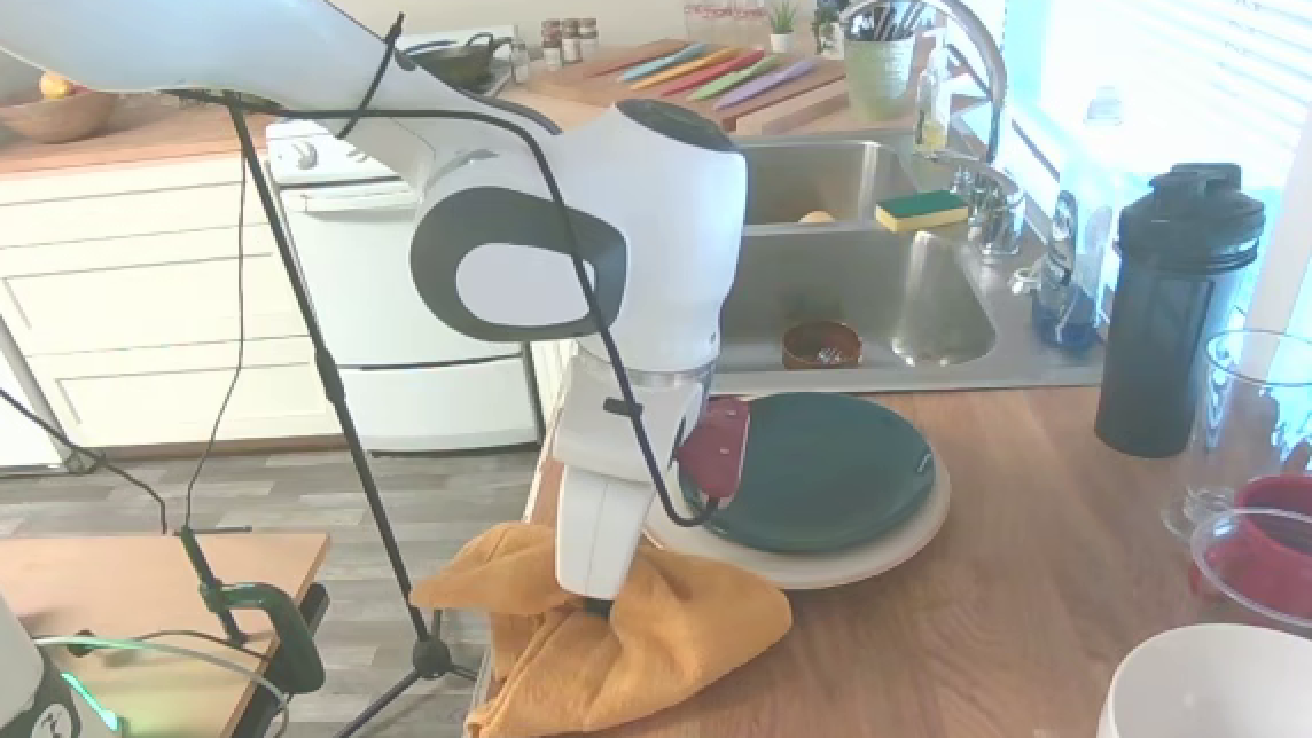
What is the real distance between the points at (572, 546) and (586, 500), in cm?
2.9
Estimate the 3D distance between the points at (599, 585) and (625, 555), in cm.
2.6
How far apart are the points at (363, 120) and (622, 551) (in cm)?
28.7
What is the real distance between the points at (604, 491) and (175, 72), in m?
0.292
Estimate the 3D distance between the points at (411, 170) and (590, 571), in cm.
26.2
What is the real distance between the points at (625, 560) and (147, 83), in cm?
33.3
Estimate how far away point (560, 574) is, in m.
0.500
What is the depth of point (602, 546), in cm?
48.7
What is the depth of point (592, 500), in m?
0.481
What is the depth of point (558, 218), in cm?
43.6
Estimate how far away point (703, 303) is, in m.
0.478
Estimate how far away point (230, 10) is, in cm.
41.4
